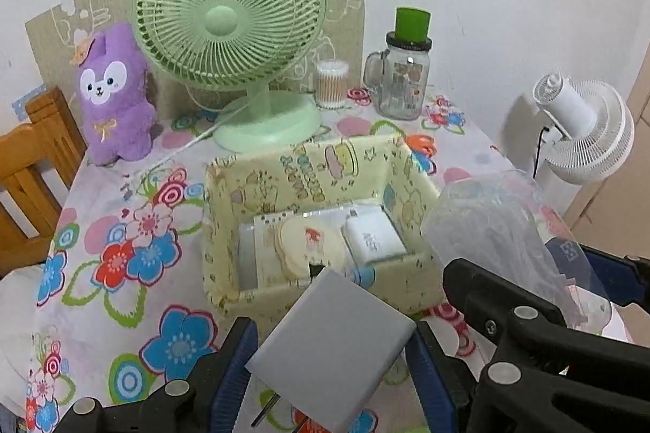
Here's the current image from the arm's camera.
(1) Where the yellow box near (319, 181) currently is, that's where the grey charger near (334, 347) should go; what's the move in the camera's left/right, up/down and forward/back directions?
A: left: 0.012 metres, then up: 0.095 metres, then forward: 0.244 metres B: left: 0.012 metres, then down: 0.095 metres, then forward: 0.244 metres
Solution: A
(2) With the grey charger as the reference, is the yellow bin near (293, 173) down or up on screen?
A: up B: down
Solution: A
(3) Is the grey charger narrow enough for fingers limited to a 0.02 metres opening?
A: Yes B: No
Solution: B
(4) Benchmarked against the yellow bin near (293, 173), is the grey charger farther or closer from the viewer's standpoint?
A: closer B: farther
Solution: A
